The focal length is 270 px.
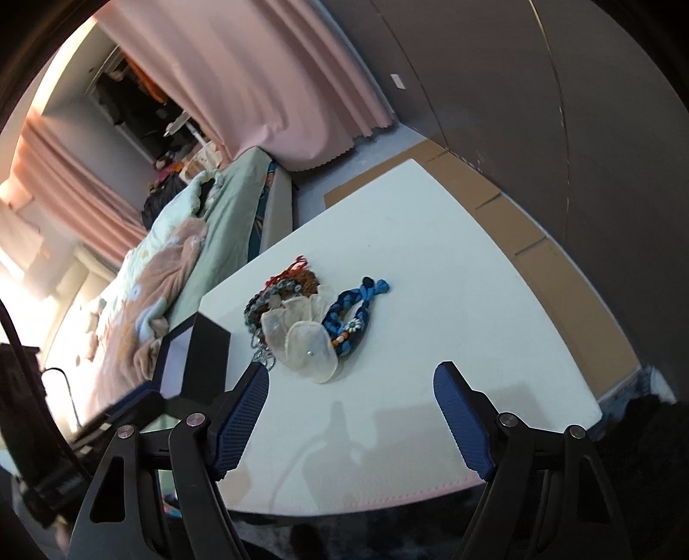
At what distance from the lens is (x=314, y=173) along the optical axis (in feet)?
5.105

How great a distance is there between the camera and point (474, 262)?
0.185 meters

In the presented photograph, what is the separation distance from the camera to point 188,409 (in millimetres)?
235

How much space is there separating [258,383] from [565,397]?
0.520ft

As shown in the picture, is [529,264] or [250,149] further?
[250,149]

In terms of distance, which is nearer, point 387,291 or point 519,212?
point 387,291

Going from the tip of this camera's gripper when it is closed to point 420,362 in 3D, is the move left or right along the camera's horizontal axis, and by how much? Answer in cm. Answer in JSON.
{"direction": "right", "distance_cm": 4.8}

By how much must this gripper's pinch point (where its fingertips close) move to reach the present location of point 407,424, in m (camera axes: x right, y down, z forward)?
(0.036, 0.045, 0.024)

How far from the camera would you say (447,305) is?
0.598 feet

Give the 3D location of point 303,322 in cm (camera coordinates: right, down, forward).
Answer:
(-3.6, 2.0, 20.7)

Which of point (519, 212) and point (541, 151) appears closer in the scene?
point (541, 151)

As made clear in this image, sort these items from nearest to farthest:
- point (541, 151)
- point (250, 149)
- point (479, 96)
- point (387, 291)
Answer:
1. point (387, 291)
2. point (541, 151)
3. point (479, 96)
4. point (250, 149)

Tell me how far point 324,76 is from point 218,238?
3.843 ft

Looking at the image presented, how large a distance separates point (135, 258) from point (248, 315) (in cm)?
115.0

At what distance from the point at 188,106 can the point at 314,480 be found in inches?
68.03

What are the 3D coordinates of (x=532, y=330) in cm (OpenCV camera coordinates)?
(11.5, 2.1, 13.6)

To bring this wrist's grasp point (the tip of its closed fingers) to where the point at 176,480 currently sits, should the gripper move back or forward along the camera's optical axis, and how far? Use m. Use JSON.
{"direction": "back", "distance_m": 0.086}

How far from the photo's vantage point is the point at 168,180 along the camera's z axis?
57.79 inches

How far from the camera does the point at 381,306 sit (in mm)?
217

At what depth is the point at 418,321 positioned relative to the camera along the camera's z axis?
18.9 centimetres

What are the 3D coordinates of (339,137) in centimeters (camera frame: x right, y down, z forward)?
(-5.4, -92.4, 133.2)

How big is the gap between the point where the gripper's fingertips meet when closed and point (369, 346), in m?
0.075

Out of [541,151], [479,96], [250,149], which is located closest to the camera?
[541,151]

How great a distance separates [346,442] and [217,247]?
57.2 centimetres

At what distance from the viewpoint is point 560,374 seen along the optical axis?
0.112 meters

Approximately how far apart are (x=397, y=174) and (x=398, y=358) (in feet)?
0.775

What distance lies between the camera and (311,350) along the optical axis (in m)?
0.208
